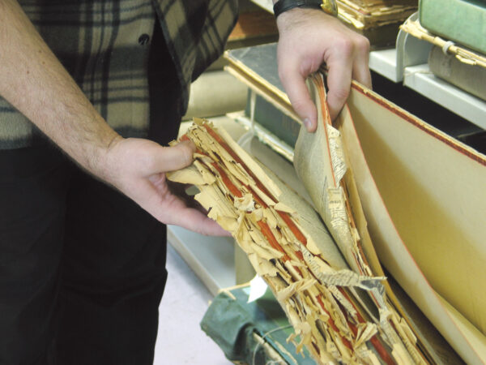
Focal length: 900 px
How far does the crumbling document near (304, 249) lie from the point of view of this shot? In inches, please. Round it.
Roughly 47 in.
